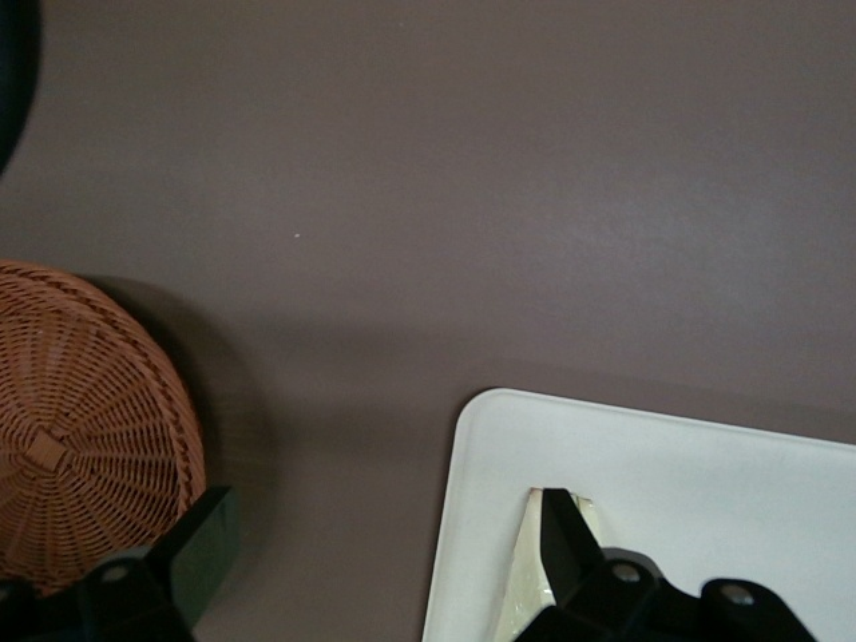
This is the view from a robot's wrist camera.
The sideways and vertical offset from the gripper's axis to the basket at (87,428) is 0.251m left and 0.063m down.
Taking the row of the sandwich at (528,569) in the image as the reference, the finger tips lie above it.
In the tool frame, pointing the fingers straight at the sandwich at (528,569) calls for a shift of 0.086m right and 0.164m down.
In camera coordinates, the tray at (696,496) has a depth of 0.371m.
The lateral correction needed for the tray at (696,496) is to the right.
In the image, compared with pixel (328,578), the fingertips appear higher.
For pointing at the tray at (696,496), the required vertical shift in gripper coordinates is down.
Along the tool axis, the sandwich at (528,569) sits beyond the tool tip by 0.199m.
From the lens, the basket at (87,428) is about 0.396m away.
